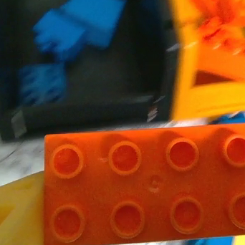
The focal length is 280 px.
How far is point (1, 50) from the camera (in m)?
0.172
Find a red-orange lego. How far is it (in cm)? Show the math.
Position in the image: (155, 186)
Endpoints: (150, 129), (156, 240)
Span in pixels = √((156 - 150)² + (240 - 129)²) = 111 px
Real span ≈ 3.0 cm
Distance from the camera = focal length · real span / span in pixels = 280 · 3.0 / 111 = 7.6 cm
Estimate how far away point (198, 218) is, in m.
0.077
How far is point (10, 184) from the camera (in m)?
0.082
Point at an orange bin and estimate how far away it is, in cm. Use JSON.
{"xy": [240, 100], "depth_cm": 22.5}
